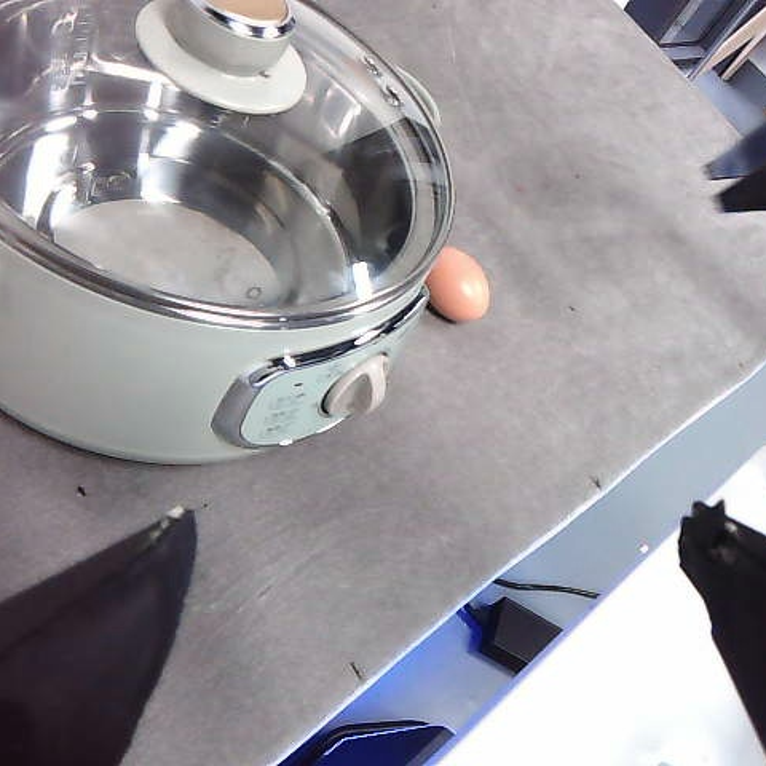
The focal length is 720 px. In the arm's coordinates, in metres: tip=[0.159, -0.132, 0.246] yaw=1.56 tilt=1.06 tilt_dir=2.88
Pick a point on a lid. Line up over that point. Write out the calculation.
Lid: pixel (192, 160)
Going straight down, the gripper lands: below the image
Offset right in the image: about -0.077 m
Offset up in the image: about 0.314 m
Image right, in the arm's axes = (cos(yaw), sin(yaw)) = (cos(1.56), sin(1.56)) = (0.011, 1.000)
Image up, in the arm's axes = (-sin(yaw), cos(yaw)) = (-1.000, 0.011)
Move = offset right * image right + offset up * image up = -0.077 * (0.011, 1.000) + 0.314 * (-1.000, 0.011) = (-0.315, -0.074) m
Goal = tip + move = (0.159, -0.132) + (-0.315, -0.074) = (-0.156, -0.206) m
Distance to move = sqrt((-0.315)^2 + (-0.074)^2) = 0.324 m
Already lined up (within 0.02 m)? 0.324 >= 0.02, so no
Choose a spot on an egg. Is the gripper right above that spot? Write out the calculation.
Egg: pixel (461, 284)
Going straight down, the gripper lands: below the image
Offset right in the image: about 0.114 m
Offset up in the image: about 0.309 m
Image right, in the arm's axes = (cos(yaw), sin(yaw)) = (cos(1.56), sin(1.56)) = (0.011, 1.000)
Image up, in the arm's axes = (-sin(yaw), cos(yaw)) = (-1.000, 0.011)
Move = offset right * image right + offset up * image up = 0.114 * (0.011, 1.000) + 0.309 * (-1.000, 0.011) = (-0.308, 0.117) m
Goal = tip + move = (0.159, -0.132) + (-0.308, 0.117) = (-0.149, -0.015) m
Distance to move = sqrt((-0.308)^2 + 0.117^2) = 0.329 m
Lined up (within 0.02 m)? 0.329 >= 0.02, so no
